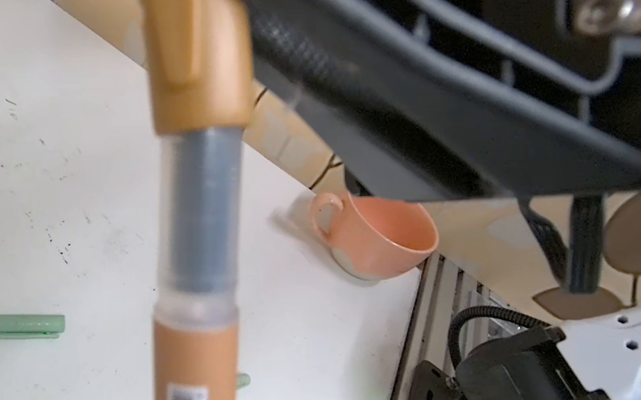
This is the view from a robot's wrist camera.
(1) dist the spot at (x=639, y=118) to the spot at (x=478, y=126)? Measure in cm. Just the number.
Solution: 2.4
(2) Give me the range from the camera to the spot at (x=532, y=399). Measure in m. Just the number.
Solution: 0.364
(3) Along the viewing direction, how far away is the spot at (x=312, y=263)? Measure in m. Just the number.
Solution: 0.561
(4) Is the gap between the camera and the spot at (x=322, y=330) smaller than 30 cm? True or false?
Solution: false
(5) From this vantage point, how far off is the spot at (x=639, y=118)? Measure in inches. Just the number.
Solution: 3.4
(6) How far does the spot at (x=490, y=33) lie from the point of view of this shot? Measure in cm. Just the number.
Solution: 7.5
